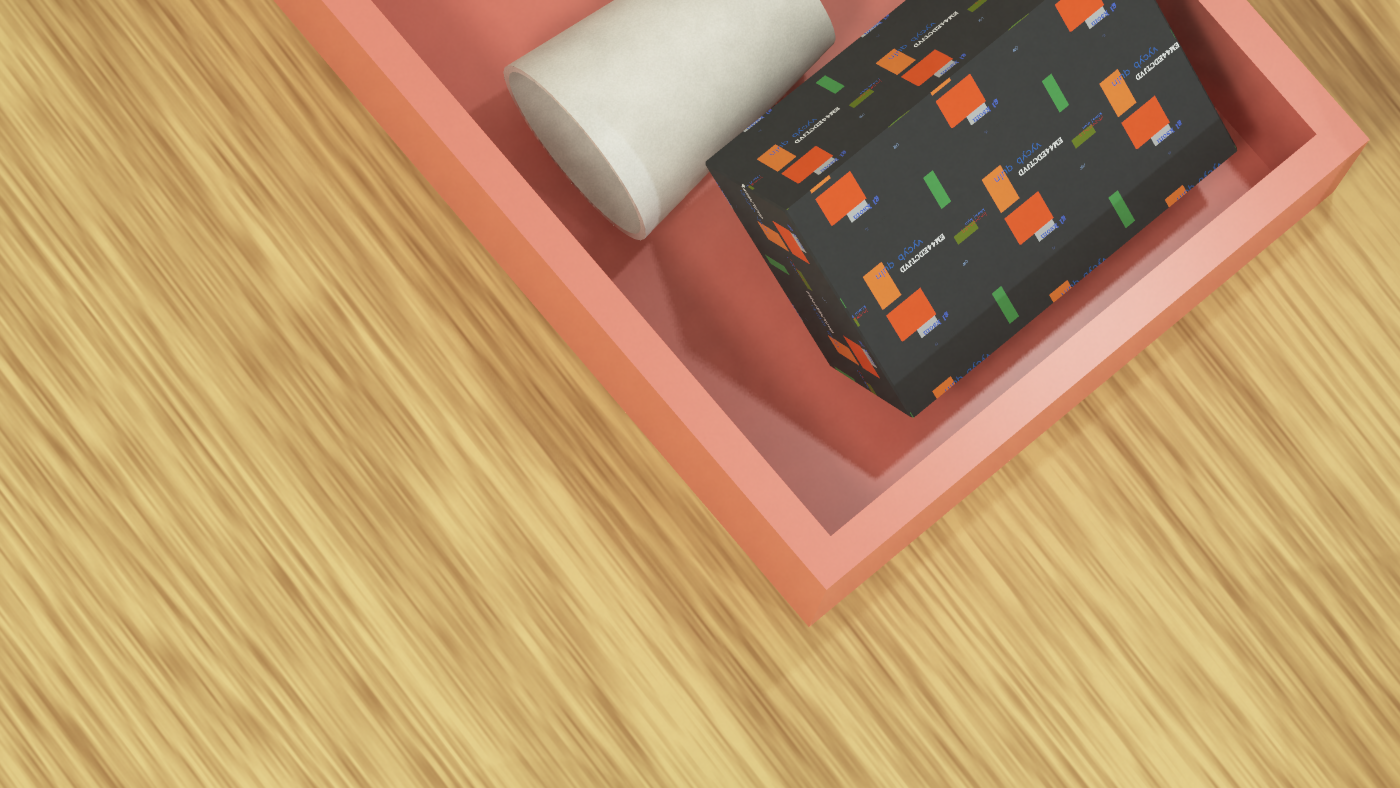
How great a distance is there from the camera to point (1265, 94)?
79.08 inches

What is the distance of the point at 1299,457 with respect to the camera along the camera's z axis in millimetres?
2042

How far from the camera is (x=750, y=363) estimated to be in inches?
80.06

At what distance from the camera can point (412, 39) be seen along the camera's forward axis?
205.3cm

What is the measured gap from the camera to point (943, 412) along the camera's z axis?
2.034m

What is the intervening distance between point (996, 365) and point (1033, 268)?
63 millimetres

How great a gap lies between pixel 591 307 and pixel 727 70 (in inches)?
4.01

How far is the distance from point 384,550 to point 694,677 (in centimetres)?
12.3

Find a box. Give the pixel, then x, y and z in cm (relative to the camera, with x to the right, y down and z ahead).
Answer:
(966, 176), at (9.5, -7.8, 196.2)

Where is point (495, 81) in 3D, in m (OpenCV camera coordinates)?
(-0.076, -0.117, 2.051)

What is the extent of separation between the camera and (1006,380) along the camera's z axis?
6.687ft

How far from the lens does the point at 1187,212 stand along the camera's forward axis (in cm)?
205.7

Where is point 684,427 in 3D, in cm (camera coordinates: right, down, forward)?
(-0.6, 1.2, 195.7)

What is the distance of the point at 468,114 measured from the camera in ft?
6.473

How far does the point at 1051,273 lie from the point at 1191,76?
8.8 cm
